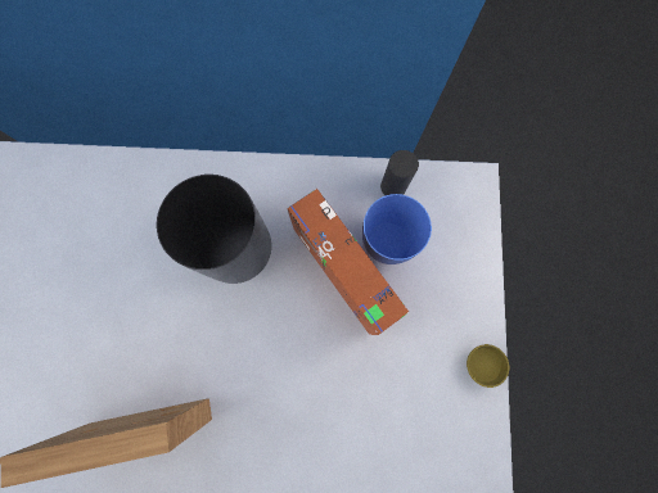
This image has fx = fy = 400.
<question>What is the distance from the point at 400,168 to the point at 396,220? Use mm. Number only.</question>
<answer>86</answer>
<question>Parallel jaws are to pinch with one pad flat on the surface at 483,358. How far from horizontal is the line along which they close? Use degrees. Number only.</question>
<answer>90</answer>
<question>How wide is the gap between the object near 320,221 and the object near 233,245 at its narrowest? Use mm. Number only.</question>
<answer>34</answer>
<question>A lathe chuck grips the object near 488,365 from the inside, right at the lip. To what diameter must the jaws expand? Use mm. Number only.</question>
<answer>51</answer>
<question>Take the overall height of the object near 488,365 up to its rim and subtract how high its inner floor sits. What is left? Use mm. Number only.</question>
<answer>13</answer>
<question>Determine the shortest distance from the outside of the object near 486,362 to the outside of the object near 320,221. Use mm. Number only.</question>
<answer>107</answer>
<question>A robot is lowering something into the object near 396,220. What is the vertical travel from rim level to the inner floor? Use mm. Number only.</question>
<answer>87</answer>
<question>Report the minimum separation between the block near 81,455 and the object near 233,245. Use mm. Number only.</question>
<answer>152</answer>
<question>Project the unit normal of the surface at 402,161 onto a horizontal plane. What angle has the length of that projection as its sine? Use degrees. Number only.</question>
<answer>0</answer>
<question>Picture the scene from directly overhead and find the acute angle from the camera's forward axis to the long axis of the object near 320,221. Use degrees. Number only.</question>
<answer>37</answer>
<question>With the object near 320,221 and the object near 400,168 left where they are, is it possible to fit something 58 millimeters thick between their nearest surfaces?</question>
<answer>Yep.</answer>
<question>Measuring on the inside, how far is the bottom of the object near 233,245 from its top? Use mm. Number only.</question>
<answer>132</answer>
